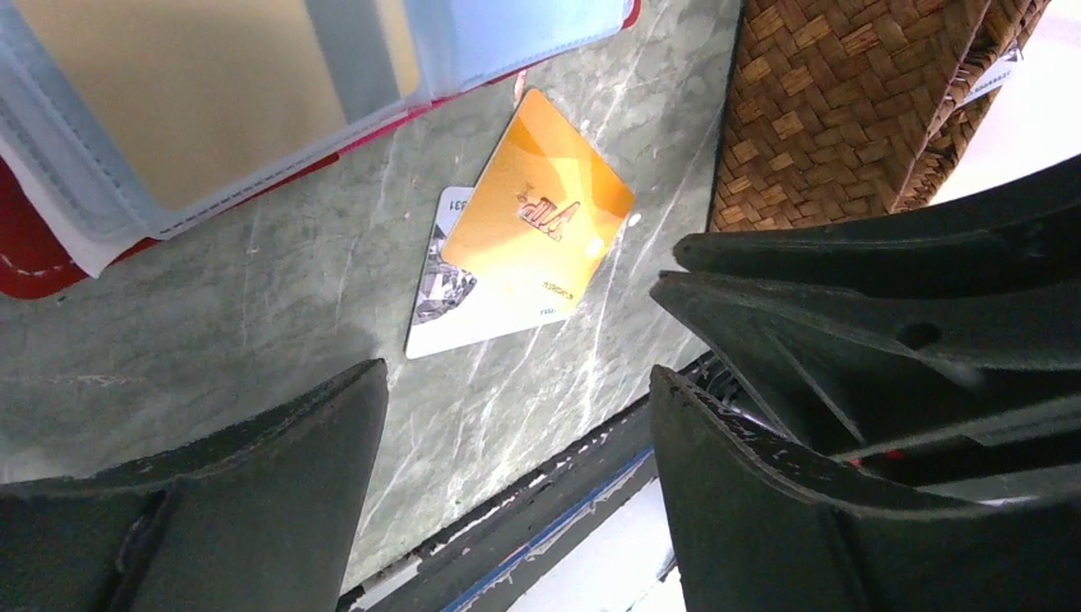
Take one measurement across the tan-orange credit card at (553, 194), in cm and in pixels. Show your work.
Real span ≈ 5.6 cm
Edges: (503, 289), (584, 139)
Span in the image = √((584 - 503)² + (289 - 139)²) = 170 px
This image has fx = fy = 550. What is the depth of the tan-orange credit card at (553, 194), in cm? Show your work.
Distance = focal length × real span / span in the image = 550 × 5.6 / 170 = 18.1 cm
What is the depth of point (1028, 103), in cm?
54.4
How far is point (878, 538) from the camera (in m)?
0.049
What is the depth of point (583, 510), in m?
0.365
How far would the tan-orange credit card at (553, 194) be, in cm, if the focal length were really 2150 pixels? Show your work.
Distance = focal length × real span / span in the image = 2150 × 5.6 / 170 = 70.8 cm
